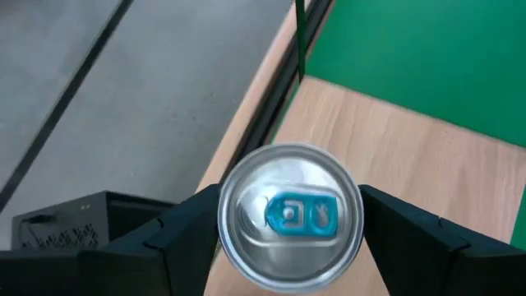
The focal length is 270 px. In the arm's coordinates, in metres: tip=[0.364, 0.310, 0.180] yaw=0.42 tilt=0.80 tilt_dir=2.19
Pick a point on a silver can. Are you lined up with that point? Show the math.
Silver can: pixel (291, 213)
Where the gripper would land, going straight down: (290, 196)
Gap right in the picture ~ 0.002 m
Gap up in the picture ~ -0.010 m
Picture right, in the arm's axes = (cos(yaw), sin(yaw)) = (cos(0.42), sin(0.42)) = (0.913, 0.408)
Picture up, in the arm's axes = (-sin(yaw), cos(yaw)) = (-0.408, 0.913)
Move = gap right * picture right + gap up * picture up = 0.002 * (0.913, 0.408) + (-0.010) * (-0.408, 0.913) = (0.006, -0.008) m
New position = tip + move = (0.364, 0.310) + (0.006, -0.008) = (0.370, 0.302) m
Length of the move = sqrt(0.006**2 + (-0.008)**2) = 0.010 m
Lined up (within 0.02 m)? 0.010 < 0.02, so yes
